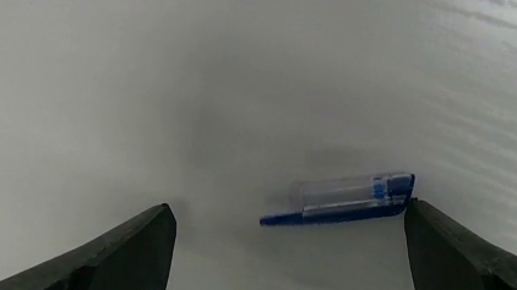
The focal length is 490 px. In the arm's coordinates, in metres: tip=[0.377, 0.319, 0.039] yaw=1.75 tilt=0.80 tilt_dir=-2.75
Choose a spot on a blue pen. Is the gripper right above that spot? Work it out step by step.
Blue pen: at (373, 196)
Spot straight below the gripper: (296, 207)
Error right in the picture ≈ 0.025 m
Error up in the picture ≈ 0.004 m
Picture right, in the arm's axes = (cos(yaw), sin(yaw)) = (cos(1.75), sin(1.75)) = (-0.178, 0.984)
Picture up, in the arm's axes = (-sin(yaw), cos(yaw)) = (-0.984, -0.178)
Move = error right · picture right + error up · picture up = 0.025 · (-0.178, 0.984) + 0.004 · (-0.984, -0.178) = (-0.008, 0.024) m
New position = tip + move = (0.377, 0.319) + (-0.008, 0.024) = (0.369, 0.343) m
Distance to move = √((-0.008)² + 0.024²) = 0.025 m
Lined up (within 0.02 m)? 0.025 ≥ 0.02, so no
